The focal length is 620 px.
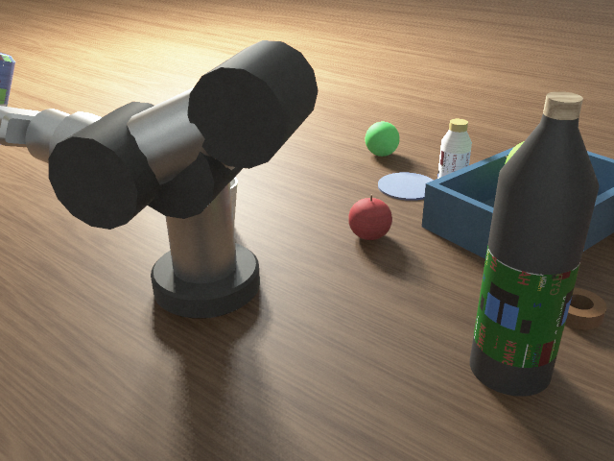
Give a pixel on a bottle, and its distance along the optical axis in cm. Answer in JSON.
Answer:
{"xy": [534, 253], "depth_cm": 56.9}

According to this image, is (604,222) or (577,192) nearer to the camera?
(577,192)

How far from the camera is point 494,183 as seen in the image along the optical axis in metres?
1.032

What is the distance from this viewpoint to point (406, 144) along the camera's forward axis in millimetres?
1263

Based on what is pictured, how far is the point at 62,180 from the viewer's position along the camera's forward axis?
66.5cm

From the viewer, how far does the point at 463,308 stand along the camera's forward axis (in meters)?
0.787

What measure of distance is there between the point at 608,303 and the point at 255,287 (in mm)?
454

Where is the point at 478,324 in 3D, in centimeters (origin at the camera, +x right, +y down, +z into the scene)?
(18.3, 10.0, 65.9)

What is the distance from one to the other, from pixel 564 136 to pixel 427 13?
205.3cm

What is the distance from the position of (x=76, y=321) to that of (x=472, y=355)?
1.578 feet

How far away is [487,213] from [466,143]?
0.725 feet

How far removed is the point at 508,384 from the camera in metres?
0.650

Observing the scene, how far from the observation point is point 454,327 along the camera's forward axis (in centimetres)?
75.5

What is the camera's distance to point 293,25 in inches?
89.32

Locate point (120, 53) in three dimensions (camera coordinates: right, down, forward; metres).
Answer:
(-0.586, -0.556, 1.941)

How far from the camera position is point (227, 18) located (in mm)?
2389

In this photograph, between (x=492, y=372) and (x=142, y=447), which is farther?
(x=492, y=372)
